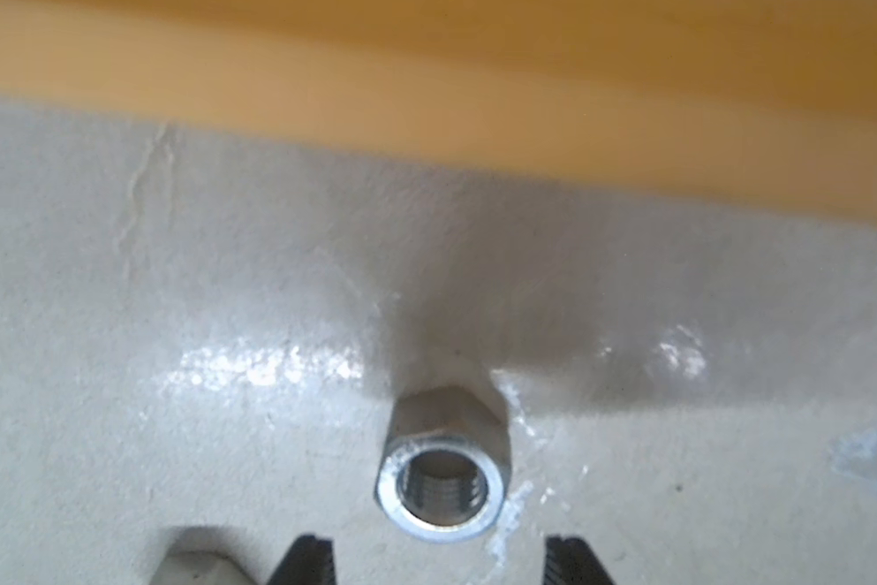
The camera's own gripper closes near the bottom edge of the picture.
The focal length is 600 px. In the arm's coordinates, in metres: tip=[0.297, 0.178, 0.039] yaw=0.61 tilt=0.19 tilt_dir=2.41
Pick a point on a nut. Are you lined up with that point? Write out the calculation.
Nut: at (442, 479)
Spot straight below the gripper: (447, 477)
Offset right in the picture ≈ -0.001 m
Offset up in the picture ≈ -0.003 m
Picture right, in the arm's axes = (cos(yaw), sin(yaw)) = (cos(0.61), sin(0.61)) = (0.820, 0.573)
Picture up, in the arm's axes = (-sin(yaw), cos(yaw)) = (-0.573, 0.820)
Move = offset right × picture right + offset up × picture up = -0.001 × (0.820, 0.573) + (-0.003) × (-0.573, 0.820) = (0.001, -0.003) m
Goal = tip + move = (0.297, 0.178) + (0.001, -0.003) = (0.298, 0.175) m
Distance to move = √(0.001² + (-0.003)²) = 0.003 m
Lined up (within 0.02 m)? 0.003 < 0.02, so yes
